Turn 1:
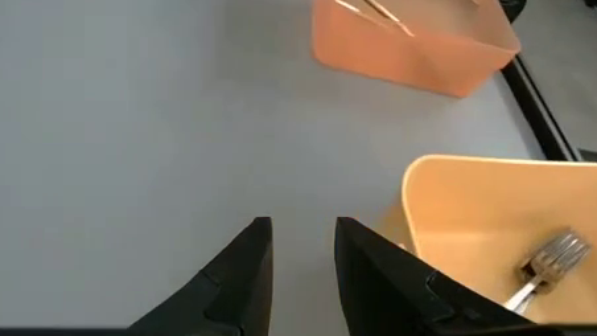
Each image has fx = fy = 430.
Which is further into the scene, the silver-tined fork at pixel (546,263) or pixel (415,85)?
pixel (415,85)
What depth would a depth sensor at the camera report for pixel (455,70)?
about 41.1 cm
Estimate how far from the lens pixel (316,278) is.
about 28.0 cm
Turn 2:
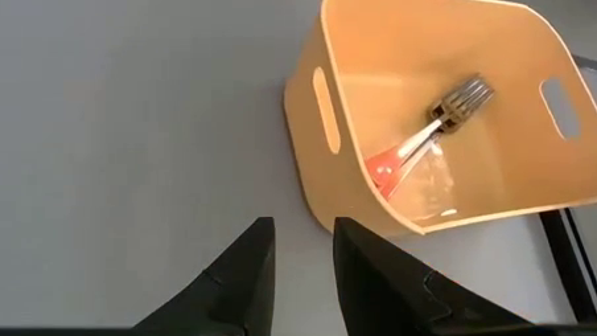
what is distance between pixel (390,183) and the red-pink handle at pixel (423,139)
about 3.7 cm
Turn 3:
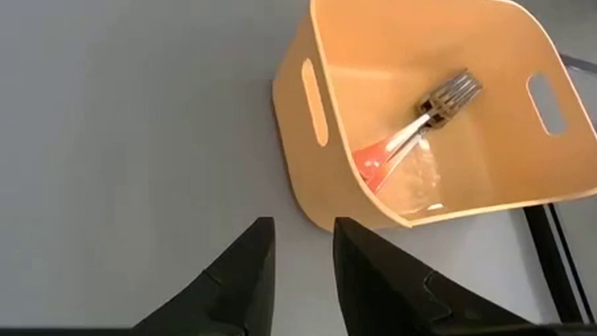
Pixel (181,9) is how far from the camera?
about 27.8 cm
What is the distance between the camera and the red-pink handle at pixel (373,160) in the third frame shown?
about 27.9 cm
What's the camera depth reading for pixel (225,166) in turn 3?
about 25.1 cm
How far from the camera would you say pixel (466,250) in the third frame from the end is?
about 32.7 cm
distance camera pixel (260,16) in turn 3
about 30.7 cm
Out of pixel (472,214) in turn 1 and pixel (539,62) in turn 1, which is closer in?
pixel (472,214) in turn 1
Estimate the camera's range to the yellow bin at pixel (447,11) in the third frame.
about 29.3 cm
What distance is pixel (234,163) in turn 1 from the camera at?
about 31.5 cm
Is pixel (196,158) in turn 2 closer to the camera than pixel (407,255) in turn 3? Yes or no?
no
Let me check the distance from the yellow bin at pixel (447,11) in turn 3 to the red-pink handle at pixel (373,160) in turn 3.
about 11.3 cm
